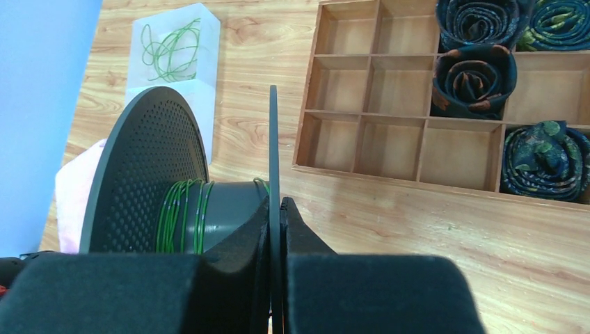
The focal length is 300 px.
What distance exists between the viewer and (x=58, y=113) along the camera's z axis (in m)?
0.722

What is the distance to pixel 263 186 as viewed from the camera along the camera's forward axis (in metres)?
0.174

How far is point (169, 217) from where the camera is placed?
155 mm

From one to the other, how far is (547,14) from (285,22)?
1.207 feet

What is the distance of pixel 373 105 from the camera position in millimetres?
448

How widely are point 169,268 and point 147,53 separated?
691mm

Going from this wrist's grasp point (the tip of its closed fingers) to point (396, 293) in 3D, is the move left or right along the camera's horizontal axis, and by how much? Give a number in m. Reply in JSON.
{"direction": "right", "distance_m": 0.017}

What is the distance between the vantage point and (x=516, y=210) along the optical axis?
0.369 meters

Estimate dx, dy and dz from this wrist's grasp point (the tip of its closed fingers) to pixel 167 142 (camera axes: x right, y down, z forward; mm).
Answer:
(-62, -32, 13)

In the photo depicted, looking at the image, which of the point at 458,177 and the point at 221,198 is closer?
the point at 221,198

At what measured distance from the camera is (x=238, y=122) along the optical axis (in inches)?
21.24

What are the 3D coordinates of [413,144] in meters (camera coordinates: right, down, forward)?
(0.172, -0.029, 0.421)

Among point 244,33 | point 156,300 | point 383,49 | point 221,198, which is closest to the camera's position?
point 156,300

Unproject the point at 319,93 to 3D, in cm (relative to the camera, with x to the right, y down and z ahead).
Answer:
(4.3, -11.5, 48.2)

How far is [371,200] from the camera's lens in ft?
1.432

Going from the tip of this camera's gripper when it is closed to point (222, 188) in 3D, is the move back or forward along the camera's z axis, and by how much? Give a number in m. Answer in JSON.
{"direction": "forward", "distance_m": 0.022}

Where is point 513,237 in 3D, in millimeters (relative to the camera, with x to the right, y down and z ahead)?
(274, 90, 367)

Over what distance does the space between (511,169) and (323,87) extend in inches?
10.93

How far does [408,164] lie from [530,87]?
0.580 feet

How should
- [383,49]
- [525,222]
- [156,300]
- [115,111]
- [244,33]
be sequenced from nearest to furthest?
[156,300]
[525,222]
[383,49]
[244,33]
[115,111]

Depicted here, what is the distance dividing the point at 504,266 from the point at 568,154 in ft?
0.493

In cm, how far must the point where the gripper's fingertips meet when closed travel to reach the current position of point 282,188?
34.2

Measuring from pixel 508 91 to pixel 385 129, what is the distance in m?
0.153

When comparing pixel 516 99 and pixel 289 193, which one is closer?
pixel 516 99

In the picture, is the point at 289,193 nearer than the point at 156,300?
No

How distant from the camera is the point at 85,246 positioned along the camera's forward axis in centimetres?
10.1

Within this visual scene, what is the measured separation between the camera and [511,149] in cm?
34.0
